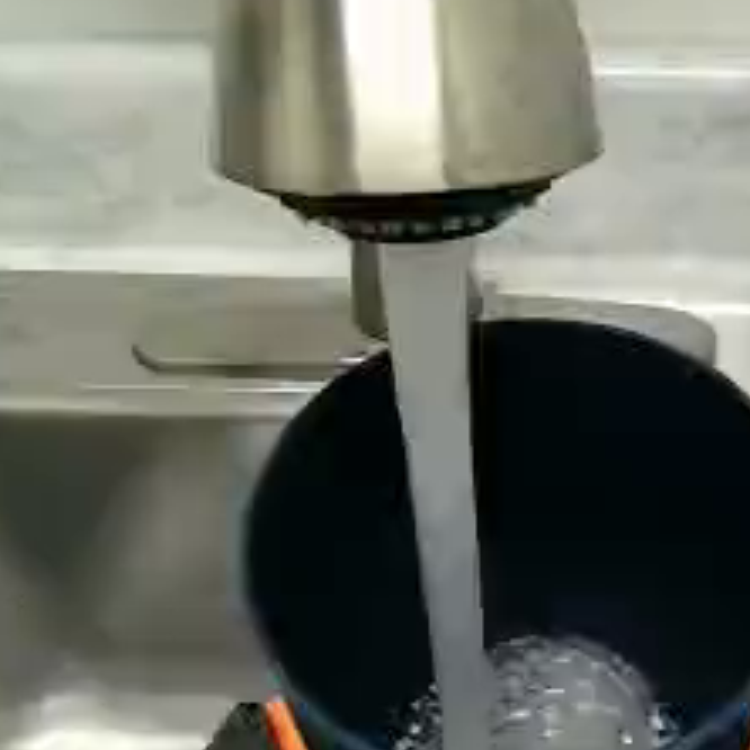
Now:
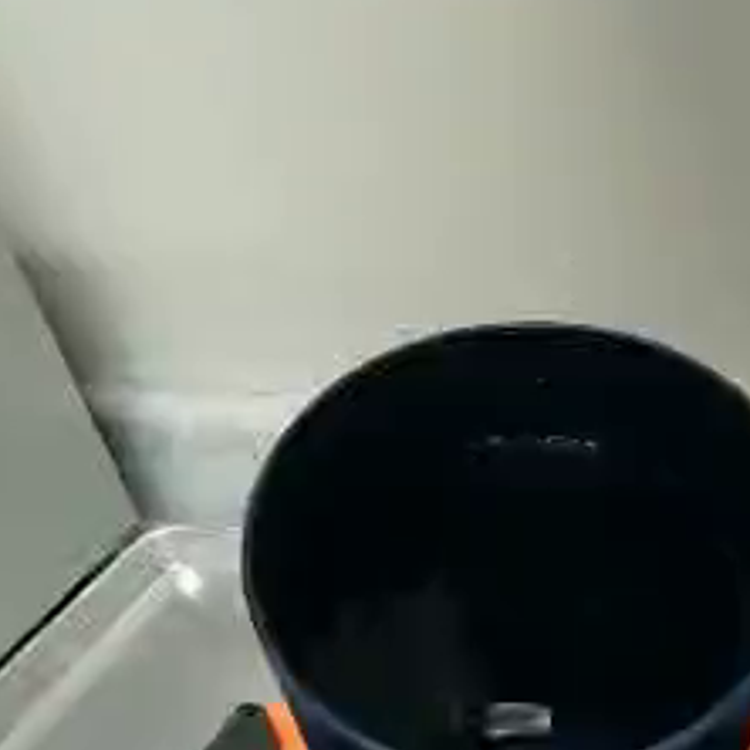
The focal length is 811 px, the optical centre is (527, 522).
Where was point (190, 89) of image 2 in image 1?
out of view
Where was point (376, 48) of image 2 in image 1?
out of view
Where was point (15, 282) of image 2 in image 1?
out of view
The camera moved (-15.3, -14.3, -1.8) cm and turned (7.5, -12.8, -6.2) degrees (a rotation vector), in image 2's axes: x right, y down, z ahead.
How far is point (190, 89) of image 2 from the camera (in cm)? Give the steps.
In image 1: out of view, so can't triangulate
Depth ≈ 41.1 cm
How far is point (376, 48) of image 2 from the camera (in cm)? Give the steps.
In image 1: out of view, so can't triangulate
Depth ≈ 37.3 cm
